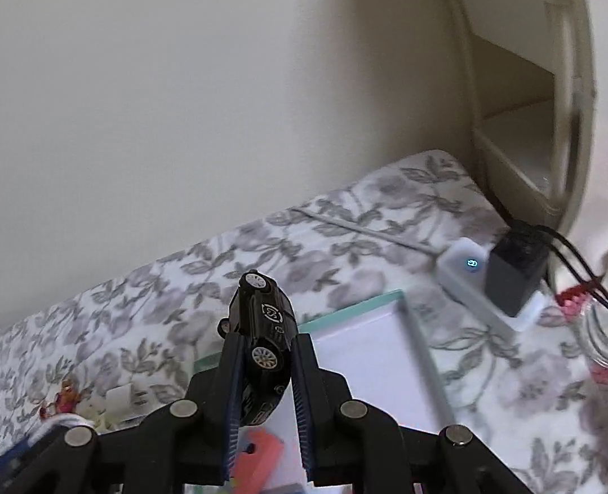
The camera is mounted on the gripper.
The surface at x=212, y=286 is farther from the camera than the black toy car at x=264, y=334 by 13.1 inches.
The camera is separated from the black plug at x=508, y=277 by 9.1 inches.
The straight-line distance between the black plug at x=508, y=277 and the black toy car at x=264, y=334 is 8.0 inches.
